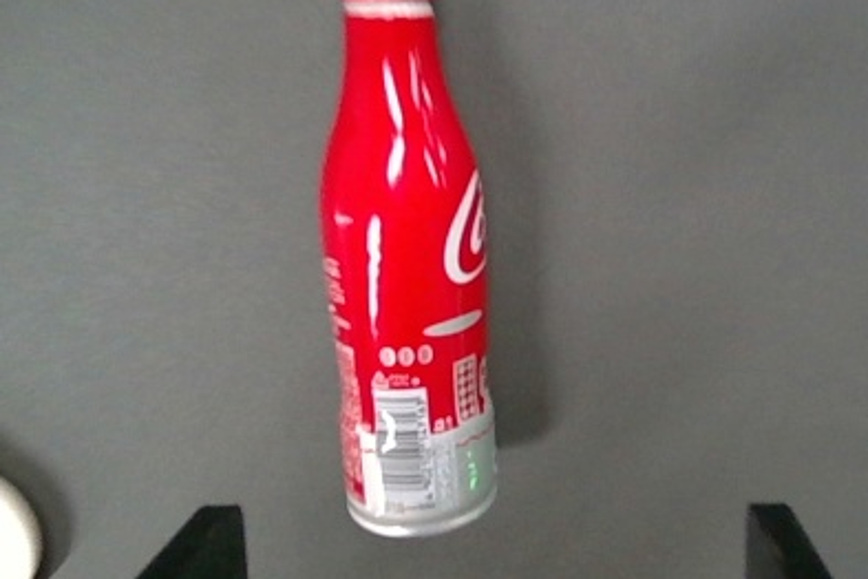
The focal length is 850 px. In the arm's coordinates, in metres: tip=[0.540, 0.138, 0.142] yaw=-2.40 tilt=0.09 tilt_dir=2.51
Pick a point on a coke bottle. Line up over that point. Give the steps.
Coke bottle: pixel (405, 292)
Where the gripper would land: (506, 286)
Error right in the picture ≈ -0.028 m
Error up in the picture ≈ 0.014 m
Picture right, in the arm's axes = (cos(yaw), sin(yaw)) = (cos(-2.40), sin(-2.40)) = (-0.737, -0.675)
Picture up, in the arm's axes = (-sin(yaw), cos(yaw)) = (0.675, -0.737)
Move = error right · picture right + error up · picture up = -0.028 · (-0.737, -0.675) + 0.014 · (0.675, -0.737) = (0.030, 0.009) m
Goal = tip + move = (0.540, 0.138) + (0.030, 0.009) = (0.570, 0.147) m
Length of the move = √(0.030² + 0.009²) = 0.031 m
Lined up already (within 0.02 m)? 0.031 ≥ 0.02, so no
